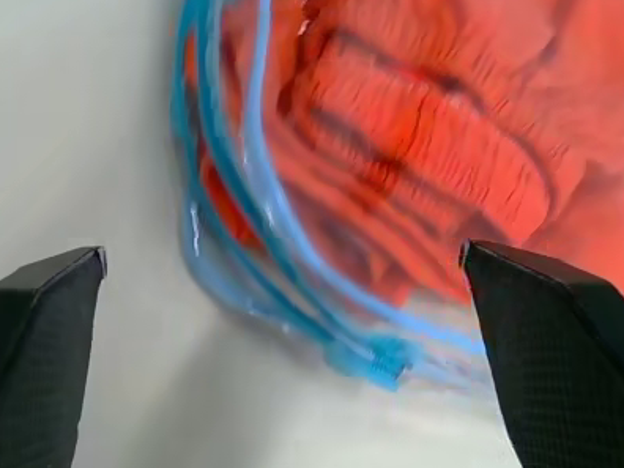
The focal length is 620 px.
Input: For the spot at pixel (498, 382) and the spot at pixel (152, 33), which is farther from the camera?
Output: Probably the spot at pixel (152, 33).
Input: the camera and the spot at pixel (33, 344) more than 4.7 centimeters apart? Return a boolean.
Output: true
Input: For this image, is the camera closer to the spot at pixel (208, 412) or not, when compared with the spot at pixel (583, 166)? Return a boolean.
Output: true
